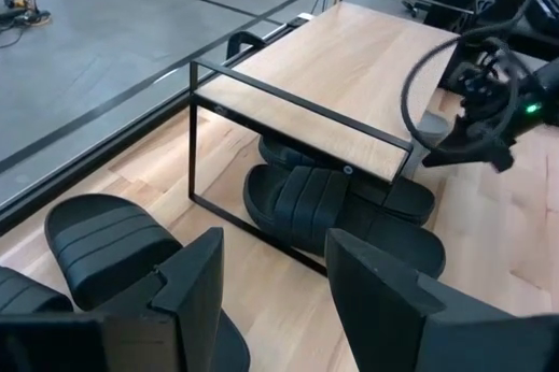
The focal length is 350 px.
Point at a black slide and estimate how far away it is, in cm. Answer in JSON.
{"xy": [302, 201], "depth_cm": 38.5}
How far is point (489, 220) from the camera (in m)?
0.434
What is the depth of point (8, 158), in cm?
165.3
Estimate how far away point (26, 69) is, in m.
2.230
